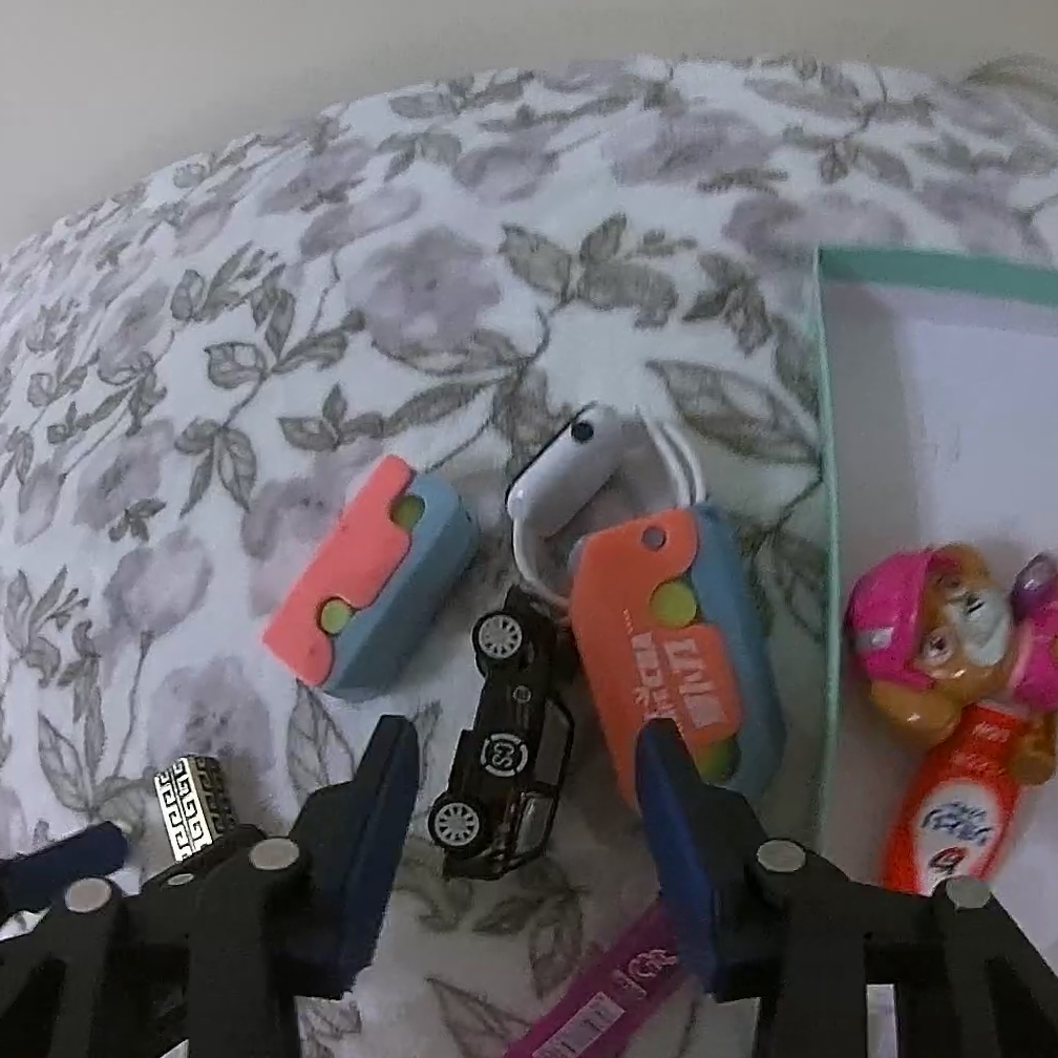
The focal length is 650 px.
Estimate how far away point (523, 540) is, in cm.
16.8
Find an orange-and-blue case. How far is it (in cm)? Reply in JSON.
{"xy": [667, 652], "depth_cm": 13.6}
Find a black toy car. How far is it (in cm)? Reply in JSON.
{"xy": [513, 748], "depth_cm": 14.3}
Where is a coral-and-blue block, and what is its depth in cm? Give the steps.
Position in the image: (377, 589)
Edge pixels: (309, 687), (444, 479)
Apparent size = √((444 − 309)² + (687 − 479)²) = 248 px
Physical size ≈ 7.1 cm
Distance from the camera = focal length × physical size ÷ apparent size = 650 × 7.1 ÷ 248 = 18.6 cm
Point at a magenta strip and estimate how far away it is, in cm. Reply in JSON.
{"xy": [593, 1010], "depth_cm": 12.9}
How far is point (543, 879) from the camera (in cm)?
15.5
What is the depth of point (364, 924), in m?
0.076
